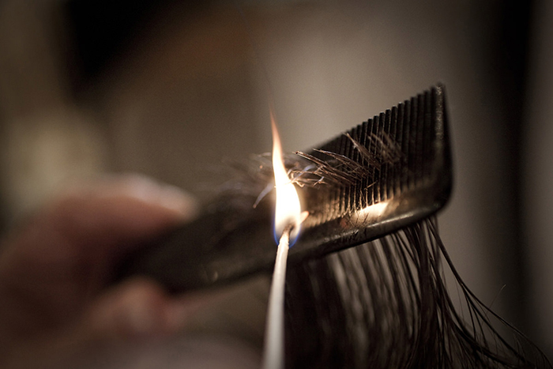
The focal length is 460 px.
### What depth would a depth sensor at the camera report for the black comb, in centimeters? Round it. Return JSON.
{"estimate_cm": 15}

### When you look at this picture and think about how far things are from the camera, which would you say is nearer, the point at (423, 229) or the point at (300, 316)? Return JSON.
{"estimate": "point at (423, 229)"}

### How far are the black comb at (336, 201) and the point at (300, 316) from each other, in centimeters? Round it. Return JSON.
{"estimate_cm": 6}

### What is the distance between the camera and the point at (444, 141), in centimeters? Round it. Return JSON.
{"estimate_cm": 12}

